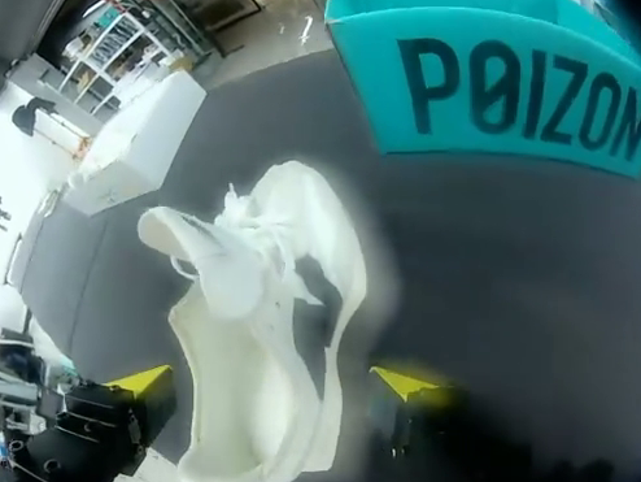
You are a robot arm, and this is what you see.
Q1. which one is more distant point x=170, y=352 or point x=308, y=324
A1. Point x=170, y=352

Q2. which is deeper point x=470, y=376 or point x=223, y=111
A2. Point x=223, y=111

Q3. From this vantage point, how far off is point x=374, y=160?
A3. 0.290 m

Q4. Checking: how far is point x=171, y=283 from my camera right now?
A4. 0.317 m

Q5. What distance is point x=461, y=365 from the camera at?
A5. 0.178 m

